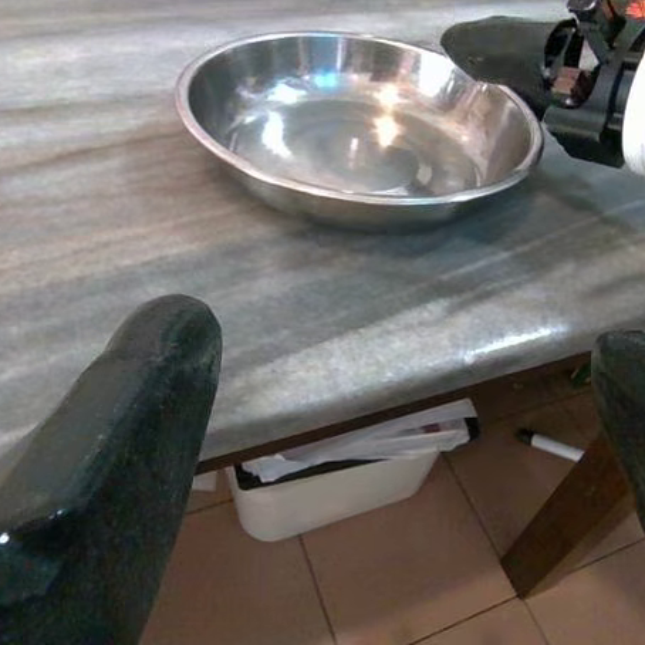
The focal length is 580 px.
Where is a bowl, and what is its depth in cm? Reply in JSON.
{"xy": [351, 121], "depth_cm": 26.1}
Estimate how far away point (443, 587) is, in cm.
82.6
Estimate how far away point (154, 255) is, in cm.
18.9
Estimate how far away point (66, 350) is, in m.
0.159
